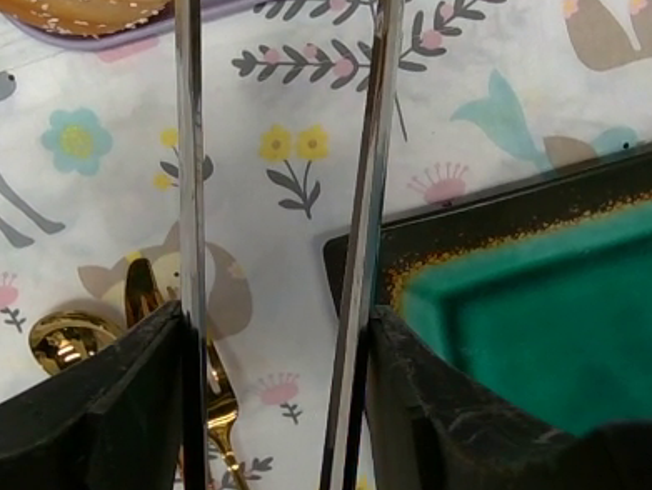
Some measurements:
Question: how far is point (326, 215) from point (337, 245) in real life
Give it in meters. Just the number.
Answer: 0.019

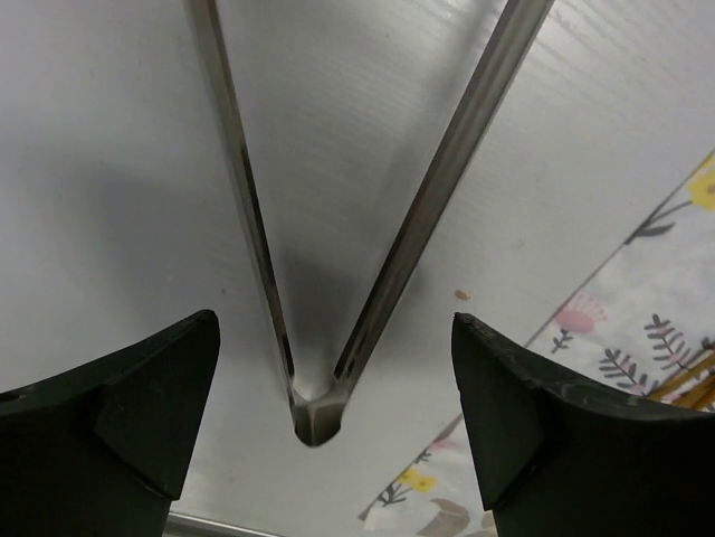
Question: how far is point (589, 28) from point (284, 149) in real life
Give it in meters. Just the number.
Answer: 0.094

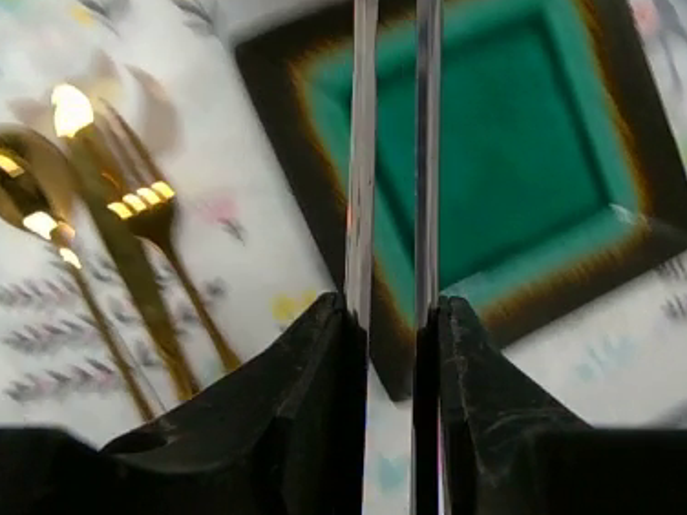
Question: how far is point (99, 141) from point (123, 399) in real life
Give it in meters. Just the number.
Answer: 0.129

